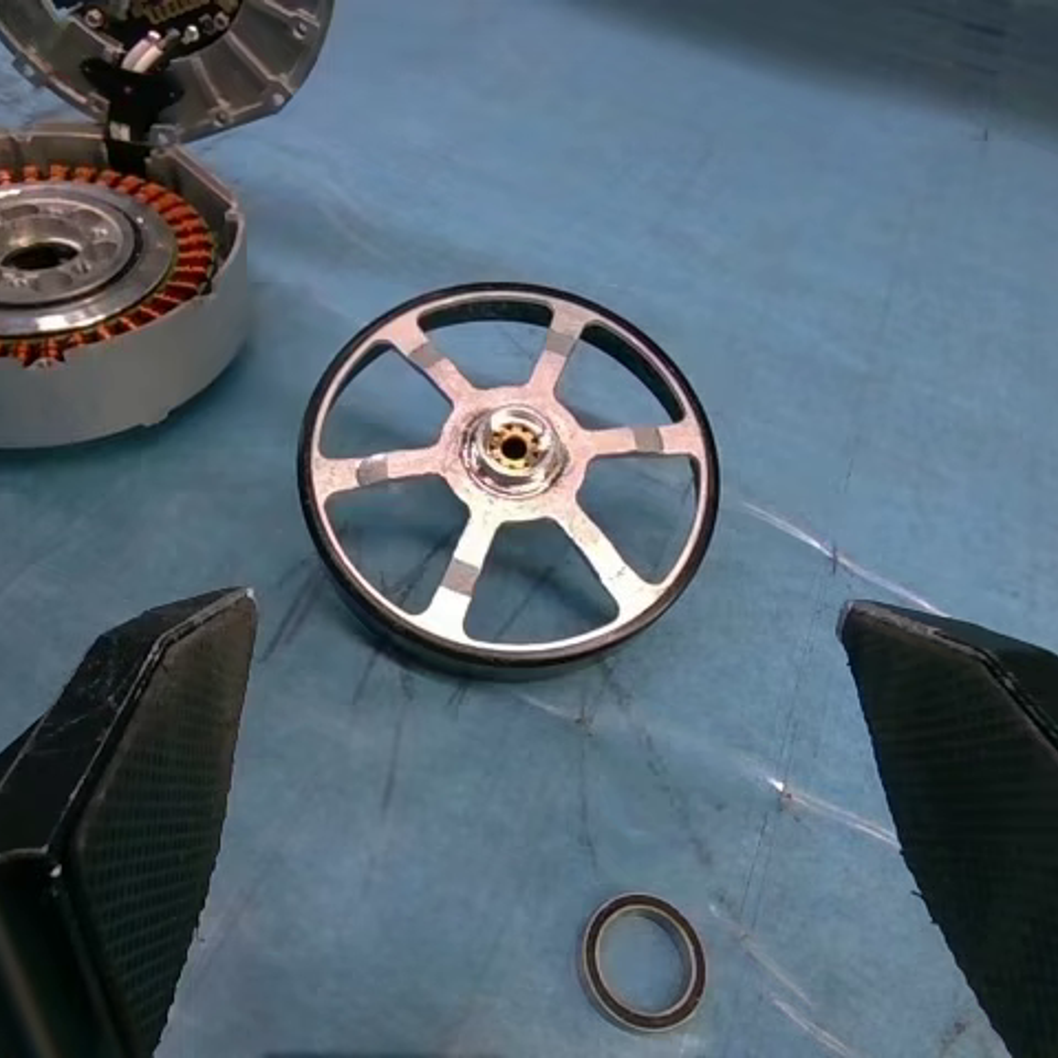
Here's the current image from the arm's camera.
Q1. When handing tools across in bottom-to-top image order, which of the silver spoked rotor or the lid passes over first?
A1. the silver spoked rotor

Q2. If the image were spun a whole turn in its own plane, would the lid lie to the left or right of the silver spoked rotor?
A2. left

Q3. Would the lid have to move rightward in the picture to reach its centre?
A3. yes

